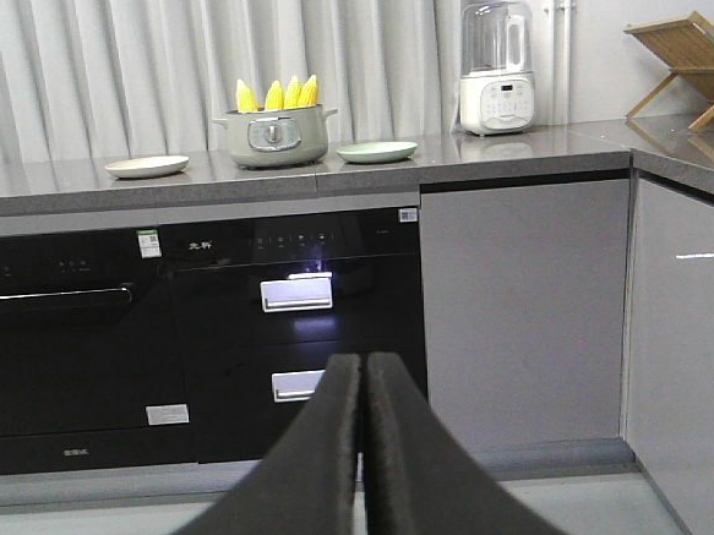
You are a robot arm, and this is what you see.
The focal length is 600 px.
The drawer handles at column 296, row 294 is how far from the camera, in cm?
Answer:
Approximately 141.6 cm.
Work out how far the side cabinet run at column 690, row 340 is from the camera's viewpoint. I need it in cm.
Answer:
Approximately 113.7 cm.
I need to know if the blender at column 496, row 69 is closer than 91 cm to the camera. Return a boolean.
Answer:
False
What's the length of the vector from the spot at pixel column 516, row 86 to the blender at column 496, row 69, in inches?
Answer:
Approximately 3.9 in.
